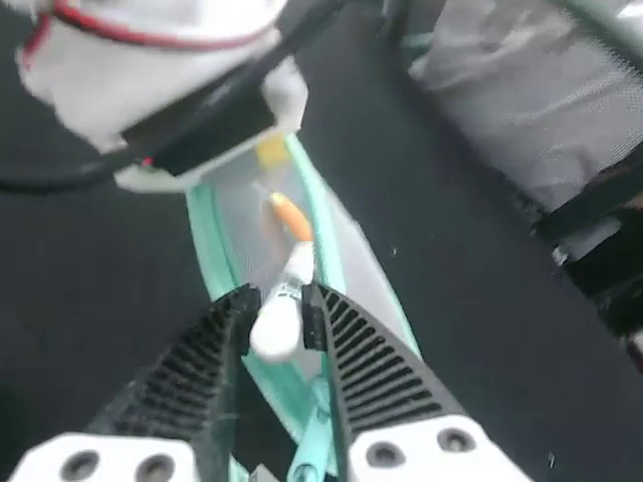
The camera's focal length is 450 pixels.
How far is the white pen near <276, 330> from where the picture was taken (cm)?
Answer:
Roughly 11.6 centimeters.
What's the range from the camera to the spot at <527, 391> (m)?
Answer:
Roughly 0.328 meters.
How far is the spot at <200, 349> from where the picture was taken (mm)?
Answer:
Roughly 102 millimeters.
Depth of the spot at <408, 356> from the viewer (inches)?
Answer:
Roughly 3.9 inches.
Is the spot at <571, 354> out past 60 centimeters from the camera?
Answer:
No.
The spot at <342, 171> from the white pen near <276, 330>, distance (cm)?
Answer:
Roughly 25.9 centimeters.
